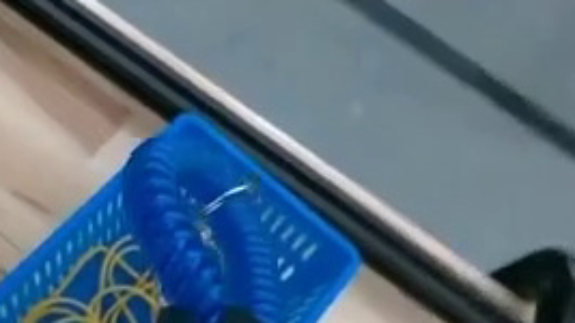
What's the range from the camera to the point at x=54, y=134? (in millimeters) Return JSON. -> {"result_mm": 379}
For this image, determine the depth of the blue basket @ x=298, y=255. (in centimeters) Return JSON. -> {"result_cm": 34.2}
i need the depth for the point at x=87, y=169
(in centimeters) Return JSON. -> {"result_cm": 37.6}
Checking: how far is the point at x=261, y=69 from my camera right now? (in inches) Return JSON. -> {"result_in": 61.3}
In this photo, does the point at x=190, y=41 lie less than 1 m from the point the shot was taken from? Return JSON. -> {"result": false}
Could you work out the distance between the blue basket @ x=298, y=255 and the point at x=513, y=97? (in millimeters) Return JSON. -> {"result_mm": 1537}
